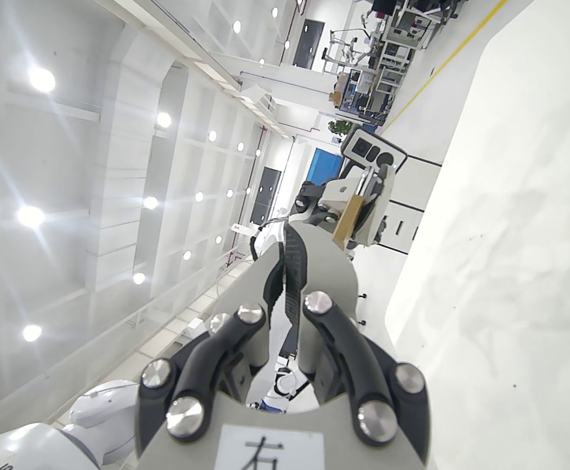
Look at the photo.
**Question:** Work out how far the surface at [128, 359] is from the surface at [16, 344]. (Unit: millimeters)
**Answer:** 2190 millimeters or so.

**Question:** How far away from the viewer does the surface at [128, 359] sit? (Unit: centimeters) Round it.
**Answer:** Depth: 462 centimeters.

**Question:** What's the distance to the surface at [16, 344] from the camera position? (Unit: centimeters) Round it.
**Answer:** Its depth is about 271 centimeters.

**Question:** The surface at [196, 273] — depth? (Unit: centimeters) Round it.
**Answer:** The camera is 603 centimeters from the surface at [196, 273].

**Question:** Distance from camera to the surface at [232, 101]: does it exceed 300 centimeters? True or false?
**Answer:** True

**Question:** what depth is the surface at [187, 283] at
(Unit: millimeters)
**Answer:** Approximately 5765 millimeters.

